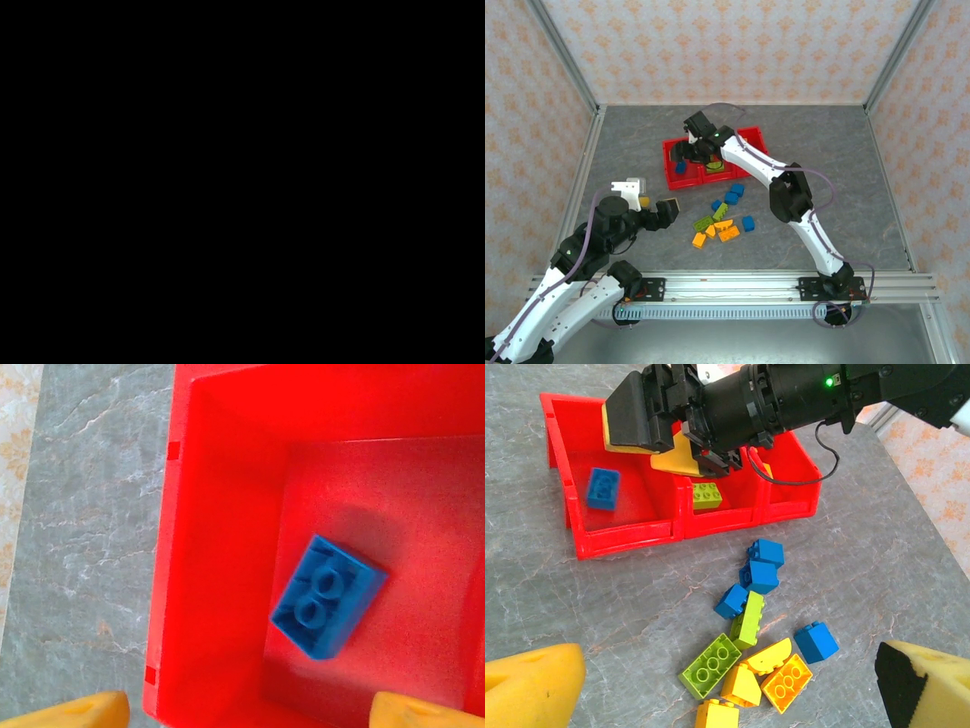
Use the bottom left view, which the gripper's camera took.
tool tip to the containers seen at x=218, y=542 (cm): 8.1
